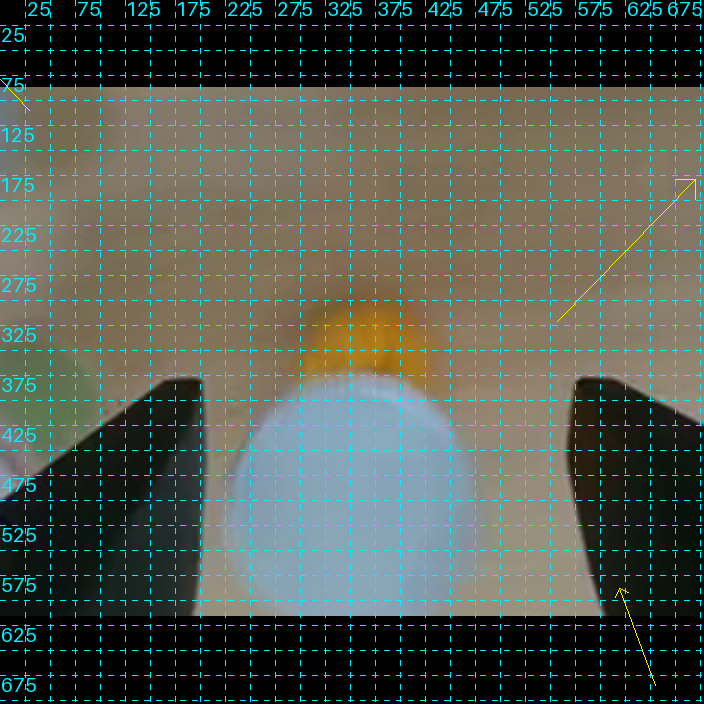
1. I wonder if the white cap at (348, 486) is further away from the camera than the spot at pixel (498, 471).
No.
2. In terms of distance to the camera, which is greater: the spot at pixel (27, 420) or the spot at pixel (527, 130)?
spot at pixel (527, 130)
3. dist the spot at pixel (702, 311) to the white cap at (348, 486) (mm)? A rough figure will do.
92
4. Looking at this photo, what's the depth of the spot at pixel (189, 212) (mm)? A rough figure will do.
167
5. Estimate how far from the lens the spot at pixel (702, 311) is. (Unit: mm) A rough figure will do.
168
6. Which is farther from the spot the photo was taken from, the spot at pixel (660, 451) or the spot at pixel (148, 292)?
spot at pixel (148, 292)
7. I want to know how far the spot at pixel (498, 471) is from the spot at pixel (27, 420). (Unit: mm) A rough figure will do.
77
